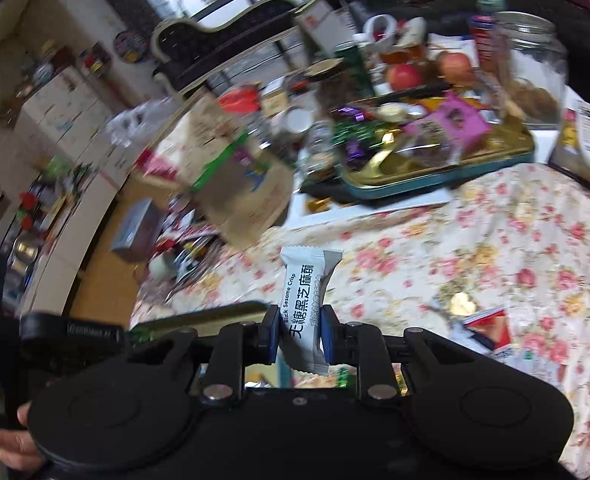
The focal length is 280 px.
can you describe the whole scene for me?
a black two-jaw gripper holds a small white wrapped packet above a table covered in a pink and yellow floral cloth. further back there's a tray full of shiny wrapped items, a glass jar, some fruit and a brown paper bag. the view is tilted, with a wooden floor and white drawers off to the left.
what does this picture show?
a black gripper is holding a small white packet over a table with a floral cloth, with a cluttered tray of snacks and other items behind it.
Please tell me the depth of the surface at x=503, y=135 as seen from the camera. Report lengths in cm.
29.5 centimeters
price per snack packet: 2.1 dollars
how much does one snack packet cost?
2.1 dollars
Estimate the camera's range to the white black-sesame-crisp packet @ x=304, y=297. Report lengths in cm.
13.0 centimeters
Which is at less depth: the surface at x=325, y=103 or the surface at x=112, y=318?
The surface at x=325, y=103
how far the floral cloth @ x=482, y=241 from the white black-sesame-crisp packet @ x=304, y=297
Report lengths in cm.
25.5 centimeters
